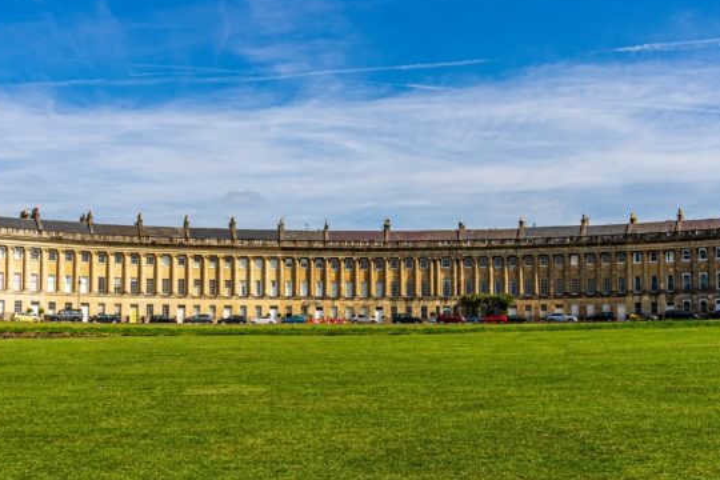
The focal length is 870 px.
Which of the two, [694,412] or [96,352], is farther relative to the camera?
[96,352]

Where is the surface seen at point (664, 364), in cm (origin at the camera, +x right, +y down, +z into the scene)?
(720, 295, 2003)

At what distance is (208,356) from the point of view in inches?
1038

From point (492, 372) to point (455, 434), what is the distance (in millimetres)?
7980

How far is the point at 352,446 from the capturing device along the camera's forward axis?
1116cm

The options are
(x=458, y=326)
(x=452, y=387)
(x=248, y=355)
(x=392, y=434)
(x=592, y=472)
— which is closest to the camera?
(x=592, y=472)

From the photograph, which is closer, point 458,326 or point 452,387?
point 452,387

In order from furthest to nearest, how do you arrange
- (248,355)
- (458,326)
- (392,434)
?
(458,326), (248,355), (392,434)

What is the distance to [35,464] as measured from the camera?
1043 cm

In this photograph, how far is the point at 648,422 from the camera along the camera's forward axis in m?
12.2

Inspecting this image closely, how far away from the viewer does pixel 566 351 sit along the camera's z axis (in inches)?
1040

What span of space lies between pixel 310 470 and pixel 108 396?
751 cm

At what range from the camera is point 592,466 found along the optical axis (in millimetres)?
9682

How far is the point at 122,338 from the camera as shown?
4289cm

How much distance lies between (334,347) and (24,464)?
2045 centimetres

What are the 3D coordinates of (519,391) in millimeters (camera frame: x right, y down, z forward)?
(2998, 2851, 15983)

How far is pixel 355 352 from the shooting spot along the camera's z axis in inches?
1062

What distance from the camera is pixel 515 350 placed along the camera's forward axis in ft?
89.8

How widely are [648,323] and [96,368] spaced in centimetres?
4079

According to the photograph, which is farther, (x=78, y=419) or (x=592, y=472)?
(x=78, y=419)

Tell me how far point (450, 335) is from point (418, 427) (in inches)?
1084

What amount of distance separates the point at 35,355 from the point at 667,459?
22.3m

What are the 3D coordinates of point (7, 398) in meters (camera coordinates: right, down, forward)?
(-6.51, 2.94, 16.00)
